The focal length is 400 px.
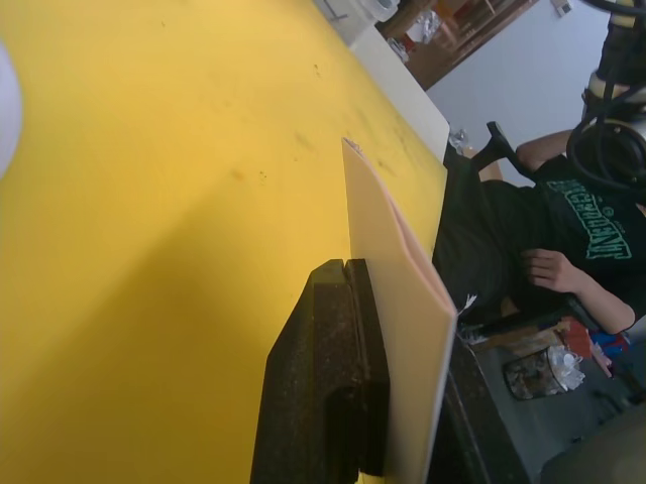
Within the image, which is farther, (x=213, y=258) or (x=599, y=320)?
(x=599, y=320)

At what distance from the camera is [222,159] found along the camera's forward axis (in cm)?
19.0

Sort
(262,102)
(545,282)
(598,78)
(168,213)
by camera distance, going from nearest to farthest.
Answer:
(168,213) → (262,102) → (598,78) → (545,282)

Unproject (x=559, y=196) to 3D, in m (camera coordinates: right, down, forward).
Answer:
(0.585, -0.102, 0.977)

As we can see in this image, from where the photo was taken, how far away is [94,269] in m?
0.12

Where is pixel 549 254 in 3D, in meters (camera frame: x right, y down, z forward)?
(0.512, 0.039, 0.894)

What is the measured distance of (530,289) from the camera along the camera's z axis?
3.115 ft

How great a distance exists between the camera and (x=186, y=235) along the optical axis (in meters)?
0.15

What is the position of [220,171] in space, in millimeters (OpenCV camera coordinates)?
(-47, -30, 185)

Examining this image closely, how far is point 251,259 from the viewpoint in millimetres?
172

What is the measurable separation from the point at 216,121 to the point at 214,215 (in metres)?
0.06

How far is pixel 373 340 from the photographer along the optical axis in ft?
0.21

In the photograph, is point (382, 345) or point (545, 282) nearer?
point (382, 345)

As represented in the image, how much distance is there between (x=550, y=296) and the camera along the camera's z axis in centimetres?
90.7

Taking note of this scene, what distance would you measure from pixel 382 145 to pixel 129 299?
10.67 inches

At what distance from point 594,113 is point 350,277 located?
396 mm

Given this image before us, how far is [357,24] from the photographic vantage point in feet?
1.37

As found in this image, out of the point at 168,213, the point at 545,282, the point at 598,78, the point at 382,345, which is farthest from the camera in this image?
the point at 545,282

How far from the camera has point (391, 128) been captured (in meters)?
0.39

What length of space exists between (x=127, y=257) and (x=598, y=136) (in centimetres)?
41.3

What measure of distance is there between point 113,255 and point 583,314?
39.36 inches

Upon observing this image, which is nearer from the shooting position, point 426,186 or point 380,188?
point 380,188
